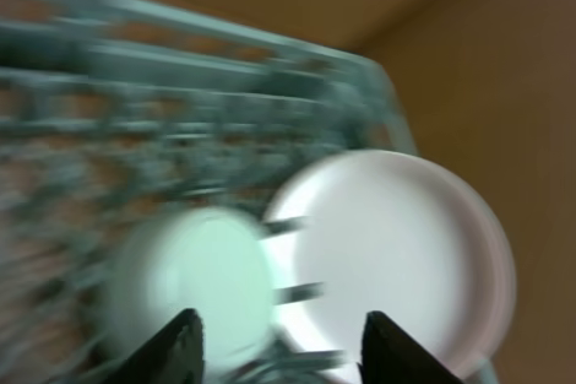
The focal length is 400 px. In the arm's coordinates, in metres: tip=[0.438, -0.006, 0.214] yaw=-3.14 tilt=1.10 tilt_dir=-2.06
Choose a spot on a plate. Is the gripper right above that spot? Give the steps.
Plate: pixel (400, 242)
Spot straight below the gripper: (40, 362)
Gap right in the image ≈ 0.209 m
Gap up in the image ≈ 0.095 m
Image right, in the arm's axes = (cos(yaw), sin(yaw)) = (cos(-3.14), sin(-3.14)) = (-1.000, -0.002)
Image up, in the arm's axes = (-sin(yaw), cos(yaw)) = (0.002, -1.000)
Move = gap right × image right + gap up × image up = 0.209 × (-1.000, -0.002) + 0.095 × (0.002, -1.000) = (-0.209, -0.095) m
New position = tip + move = (0.438, -0.006) + (-0.209, -0.095) = (0.229, -0.101) m
Distance to move = √((-0.209)² + (-0.095)²) = 0.230 m
Lined up (within 0.02 m)? 0.230 ≥ 0.02, so no
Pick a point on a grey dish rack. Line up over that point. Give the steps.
Grey dish rack: pixel (72, 113)
Spot straight below the gripper: (40, 362)
Gap right in the image ≈ -0.022 m, ignoring height (the point only appears right of the landing spot because of the viewpoint)
Gap up in the image ≈ 0.164 m
Image right, in the arm's axes = (cos(yaw), sin(yaw)) = (cos(-3.14), sin(-3.14)) = (-1.000, -0.002)
Image up, in the arm's axes = (-sin(yaw), cos(yaw)) = (0.002, -1.000)
Move = gap right × image right + gap up × image up = -0.022 × (-1.000, -0.002) + 0.164 × (0.002, -1.000) = (0.022, -0.164) m
New position = tip + move = (0.438, -0.006) + (0.022, -0.164) = (0.460, -0.170) m
Distance to move = √(0.022² + (-0.164)²) = 0.165 m
Lined up before the move (within 0.02 m)? 0.165 ≥ 0.02, so no
